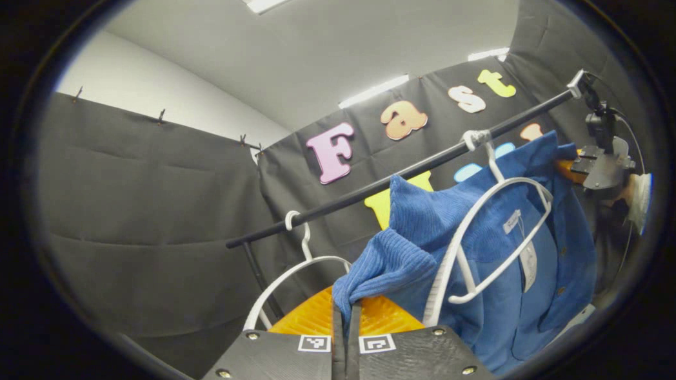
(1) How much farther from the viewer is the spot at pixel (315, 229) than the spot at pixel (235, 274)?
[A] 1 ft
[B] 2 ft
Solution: [A]
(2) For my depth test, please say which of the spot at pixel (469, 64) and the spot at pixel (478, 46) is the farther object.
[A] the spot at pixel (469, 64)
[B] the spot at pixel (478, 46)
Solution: [B]
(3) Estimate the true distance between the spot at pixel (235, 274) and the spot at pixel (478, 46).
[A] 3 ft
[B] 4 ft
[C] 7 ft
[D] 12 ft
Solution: [D]
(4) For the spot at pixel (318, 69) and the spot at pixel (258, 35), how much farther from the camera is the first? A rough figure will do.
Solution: 2 ft
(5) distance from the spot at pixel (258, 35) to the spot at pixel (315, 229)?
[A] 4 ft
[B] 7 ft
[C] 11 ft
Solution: [B]
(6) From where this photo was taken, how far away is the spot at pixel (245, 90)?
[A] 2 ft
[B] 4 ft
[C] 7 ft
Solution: [C]
